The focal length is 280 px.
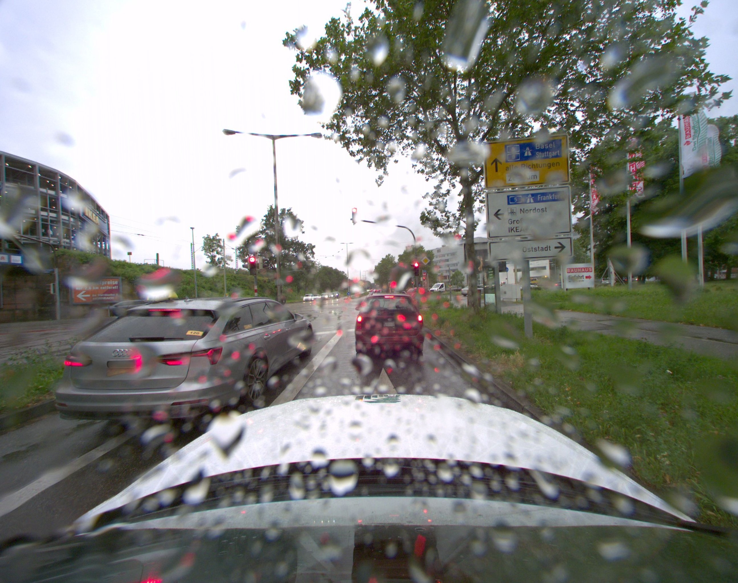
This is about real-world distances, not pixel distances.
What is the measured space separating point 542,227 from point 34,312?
42.5m

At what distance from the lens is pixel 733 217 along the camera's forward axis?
7.51 m

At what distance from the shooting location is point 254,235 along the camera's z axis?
60.6m

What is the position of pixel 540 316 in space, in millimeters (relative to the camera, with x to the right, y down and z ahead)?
(7120, 1128, 11796)

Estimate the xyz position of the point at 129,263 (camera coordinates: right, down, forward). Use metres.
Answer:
(-30.45, -3.25, 34.35)

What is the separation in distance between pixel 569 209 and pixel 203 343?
25.7 feet

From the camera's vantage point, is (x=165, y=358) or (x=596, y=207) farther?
(x=596, y=207)

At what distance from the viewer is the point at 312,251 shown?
66160 millimetres

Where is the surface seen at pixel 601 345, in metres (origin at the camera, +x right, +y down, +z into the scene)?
(4.60, 1.10, 5.59)

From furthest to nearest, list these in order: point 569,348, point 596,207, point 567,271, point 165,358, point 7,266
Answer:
point 7,266 > point 567,271 > point 596,207 > point 569,348 > point 165,358

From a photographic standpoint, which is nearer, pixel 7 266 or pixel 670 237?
pixel 7 266

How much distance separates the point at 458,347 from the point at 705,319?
8293 millimetres

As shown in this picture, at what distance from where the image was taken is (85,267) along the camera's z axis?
2906 cm

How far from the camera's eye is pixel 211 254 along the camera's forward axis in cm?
4661

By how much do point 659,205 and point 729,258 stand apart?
3305 centimetres

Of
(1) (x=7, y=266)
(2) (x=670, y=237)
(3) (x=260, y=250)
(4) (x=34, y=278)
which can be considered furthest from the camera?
(3) (x=260, y=250)

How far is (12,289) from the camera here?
2628 centimetres

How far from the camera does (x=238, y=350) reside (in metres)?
3.33

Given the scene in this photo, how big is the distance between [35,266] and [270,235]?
121ft

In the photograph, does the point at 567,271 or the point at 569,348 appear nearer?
the point at 569,348

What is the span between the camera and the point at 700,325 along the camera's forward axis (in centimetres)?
810

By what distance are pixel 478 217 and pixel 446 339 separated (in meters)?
3.31

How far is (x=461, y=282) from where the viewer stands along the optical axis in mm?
7192
